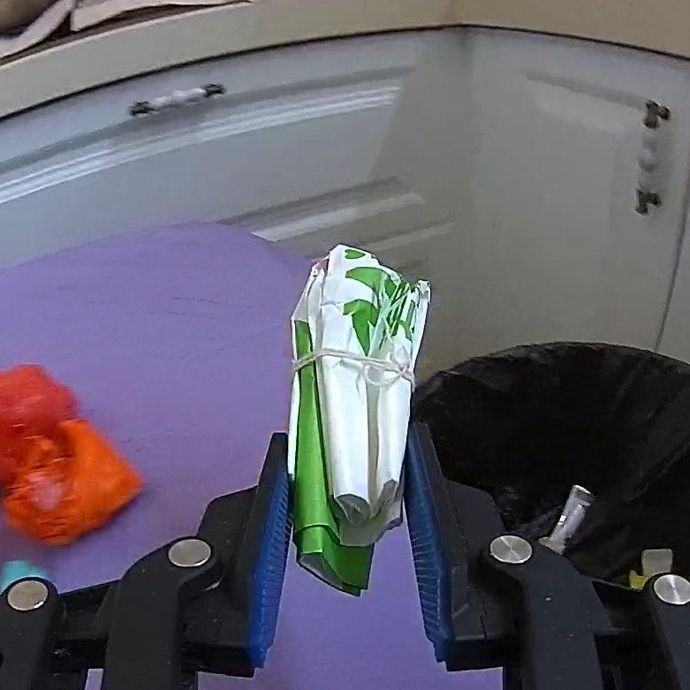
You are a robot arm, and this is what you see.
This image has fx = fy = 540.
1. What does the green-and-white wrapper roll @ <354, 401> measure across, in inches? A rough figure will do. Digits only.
1
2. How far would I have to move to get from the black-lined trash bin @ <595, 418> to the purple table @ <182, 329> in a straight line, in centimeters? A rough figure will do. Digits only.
28
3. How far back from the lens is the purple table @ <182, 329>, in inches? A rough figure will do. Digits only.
12
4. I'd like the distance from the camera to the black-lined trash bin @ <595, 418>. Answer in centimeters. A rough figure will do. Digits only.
35
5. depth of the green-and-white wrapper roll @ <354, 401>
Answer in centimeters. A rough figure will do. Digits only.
11
